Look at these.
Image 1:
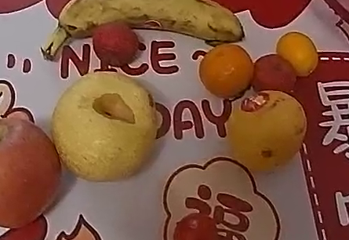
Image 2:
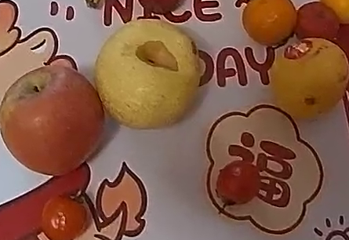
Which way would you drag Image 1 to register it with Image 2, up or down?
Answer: Up.
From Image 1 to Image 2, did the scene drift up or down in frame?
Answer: Up.
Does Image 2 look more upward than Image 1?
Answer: No.
